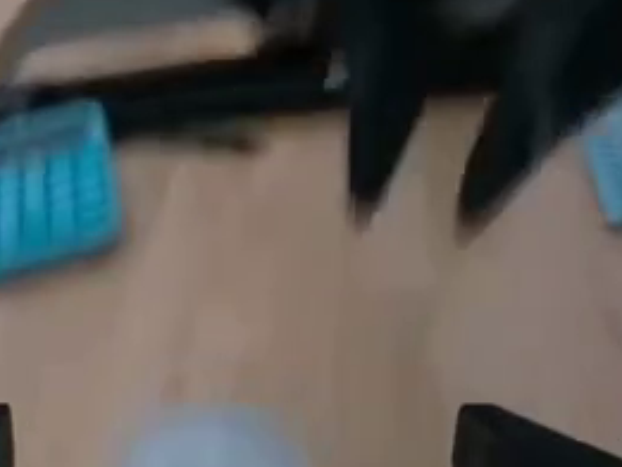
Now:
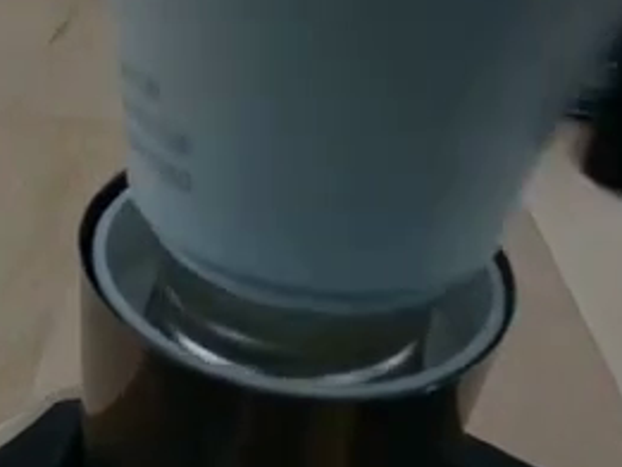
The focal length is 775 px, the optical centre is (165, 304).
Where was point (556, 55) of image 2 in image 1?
moved
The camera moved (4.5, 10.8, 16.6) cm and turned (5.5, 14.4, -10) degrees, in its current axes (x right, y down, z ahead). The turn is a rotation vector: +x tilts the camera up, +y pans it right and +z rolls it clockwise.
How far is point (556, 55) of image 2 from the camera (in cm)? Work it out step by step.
Same point in image 1: it moved, so can't triangulate
Estimated depth ~ 4.8 cm
